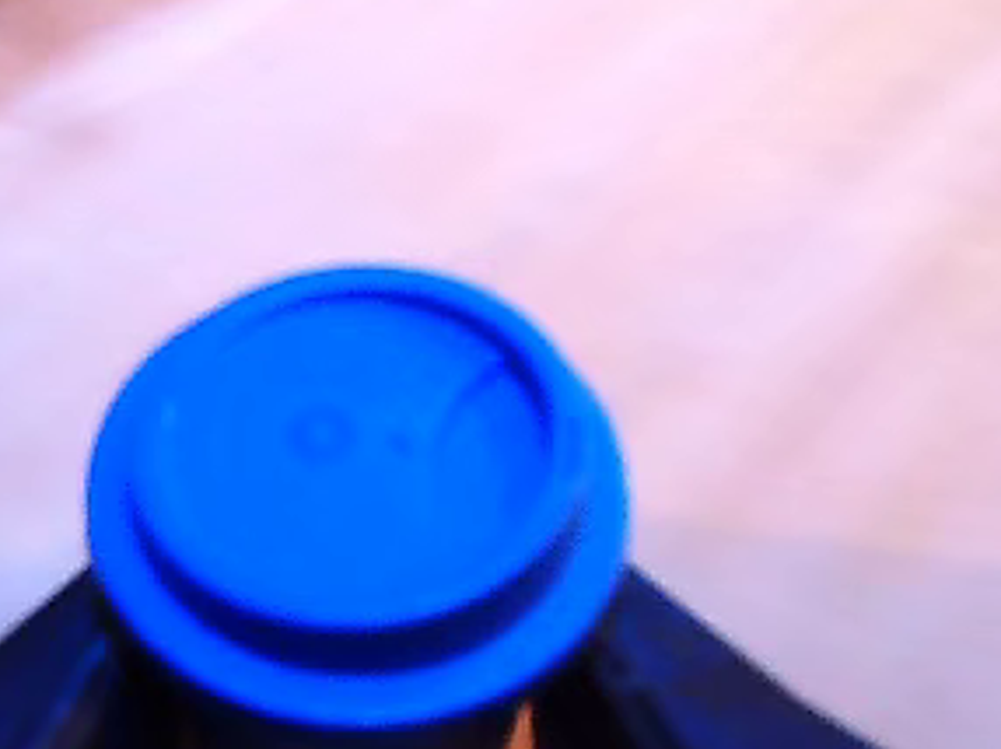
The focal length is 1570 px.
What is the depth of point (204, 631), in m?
0.089
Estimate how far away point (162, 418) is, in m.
0.095
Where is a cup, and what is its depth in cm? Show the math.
Location: (362, 526)
Endpoints: (166, 671), (610, 433)
Size in the image = sqrt((610 - 166)^2 + (671 - 433)^2) = 504 px
Physical size ≈ 3.1 cm
Distance = focal length * physical size / size in the image = 1570 * 3.1 / 504 = 9.7 cm
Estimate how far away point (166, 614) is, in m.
0.090
